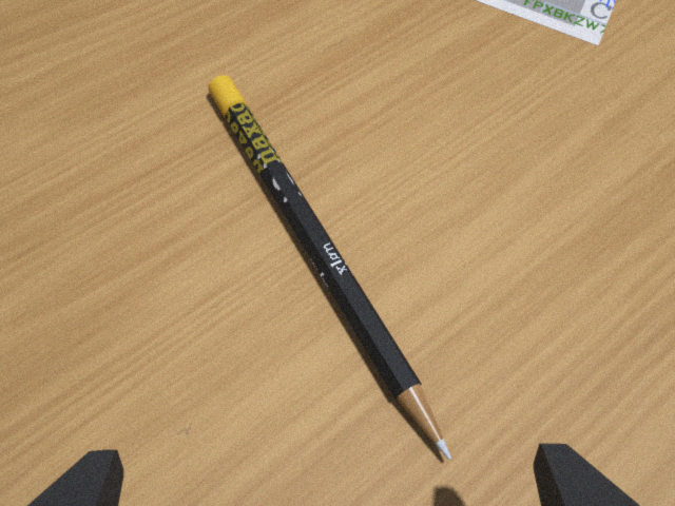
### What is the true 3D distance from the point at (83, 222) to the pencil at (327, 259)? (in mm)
About 64 millimetres.

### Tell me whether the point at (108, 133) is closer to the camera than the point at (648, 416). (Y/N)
N.

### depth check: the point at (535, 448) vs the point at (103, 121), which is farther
The point at (103, 121).

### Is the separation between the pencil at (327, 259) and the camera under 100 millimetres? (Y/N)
N.

